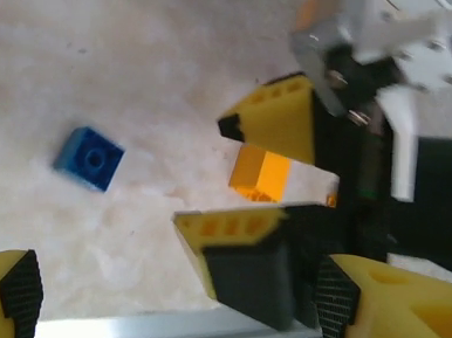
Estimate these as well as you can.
The camera sees the orange-yellow brick at pixel (260, 172) at a depth of 0.372 metres.
The left/right gap between the gripper fingers and the blue lego at pixel (88, 158) measures 0.057 metres left.
Measured along the approach axis, the fingertips are short of the blue lego at pixel (88, 158) by 0.176 metres.
The arm's lateral step to align the jaws with the orange-yellow brick at pixel (260, 172) is 0.065 metres right.
